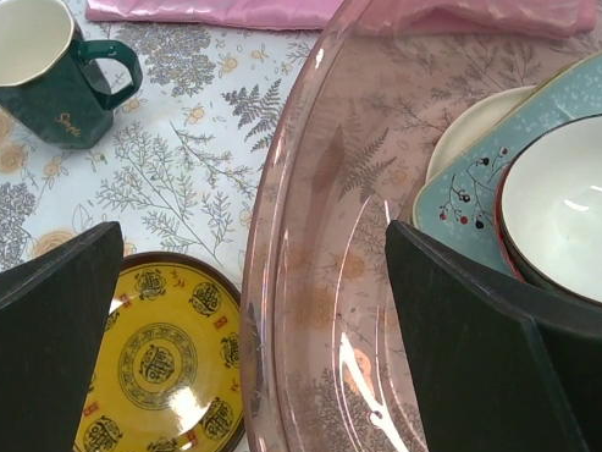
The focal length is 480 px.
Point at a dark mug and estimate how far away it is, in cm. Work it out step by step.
Pixel: (50, 73)
Edge pixels: (11, 114), (76, 25)
Span in the image = √((76 − 11)² + (114 − 25)²) = 110 px
Real span ≈ 7.8 cm
Depth = focal length × real span ÷ span in the image = 480 × 7.8 ÷ 110 = 34.0 cm
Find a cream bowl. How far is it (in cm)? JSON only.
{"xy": [587, 209], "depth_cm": 26.0}
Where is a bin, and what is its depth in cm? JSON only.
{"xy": [330, 191], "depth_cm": 37.5}
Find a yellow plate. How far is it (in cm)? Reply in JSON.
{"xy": [159, 362], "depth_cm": 32.3}
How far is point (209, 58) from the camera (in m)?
0.446
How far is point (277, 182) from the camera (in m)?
0.208
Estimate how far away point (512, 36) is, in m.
0.420
